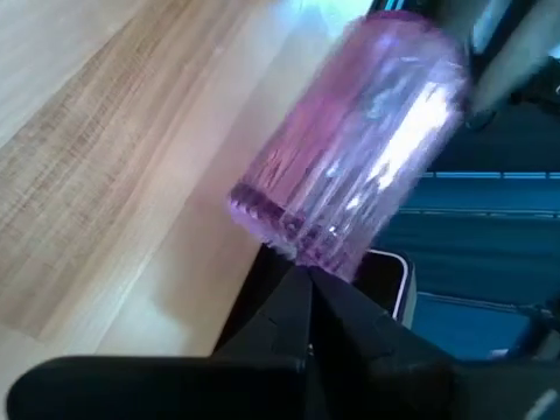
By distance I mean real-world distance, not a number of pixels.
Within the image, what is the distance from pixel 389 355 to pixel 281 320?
0.067 feet

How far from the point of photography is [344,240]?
12.0 centimetres

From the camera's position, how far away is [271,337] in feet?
0.206

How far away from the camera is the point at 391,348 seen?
61 millimetres

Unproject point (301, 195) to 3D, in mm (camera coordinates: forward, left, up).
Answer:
(116, -7, 4)

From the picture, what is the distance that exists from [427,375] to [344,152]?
8.4 cm

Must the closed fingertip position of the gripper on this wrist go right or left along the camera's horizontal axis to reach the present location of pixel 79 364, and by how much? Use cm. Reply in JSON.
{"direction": "left", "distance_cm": 2.6}

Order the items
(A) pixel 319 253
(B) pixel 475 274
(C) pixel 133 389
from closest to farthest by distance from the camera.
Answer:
1. (C) pixel 133 389
2. (A) pixel 319 253
3. (B) pixel 475 274

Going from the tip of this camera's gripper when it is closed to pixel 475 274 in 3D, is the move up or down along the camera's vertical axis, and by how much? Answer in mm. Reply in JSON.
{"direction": "down", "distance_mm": 351}

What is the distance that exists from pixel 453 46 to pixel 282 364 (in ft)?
0.422

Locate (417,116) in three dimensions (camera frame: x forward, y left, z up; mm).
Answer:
(125, -45, 31)

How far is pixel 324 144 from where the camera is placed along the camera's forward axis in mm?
118

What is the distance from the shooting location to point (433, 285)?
2262mm

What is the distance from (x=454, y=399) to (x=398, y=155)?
95 millimetres

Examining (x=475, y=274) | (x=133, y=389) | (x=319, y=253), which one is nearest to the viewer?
(x=133, y=389)

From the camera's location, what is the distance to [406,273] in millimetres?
166

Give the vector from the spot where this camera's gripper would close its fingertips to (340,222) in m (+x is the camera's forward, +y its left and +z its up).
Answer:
(0.009, -0.011, 0.016)

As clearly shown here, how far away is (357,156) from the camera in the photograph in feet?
0.390

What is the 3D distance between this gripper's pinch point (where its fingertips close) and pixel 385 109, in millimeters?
59

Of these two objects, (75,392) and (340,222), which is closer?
(75,392)

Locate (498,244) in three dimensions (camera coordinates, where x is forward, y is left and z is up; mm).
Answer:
(2236, -1286, -203)

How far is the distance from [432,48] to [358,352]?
105 mm

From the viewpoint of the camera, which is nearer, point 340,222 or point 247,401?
point 247,401

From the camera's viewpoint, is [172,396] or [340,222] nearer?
[172,396]

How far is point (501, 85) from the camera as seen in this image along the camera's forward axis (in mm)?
127

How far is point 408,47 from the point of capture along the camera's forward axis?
12.3 cm
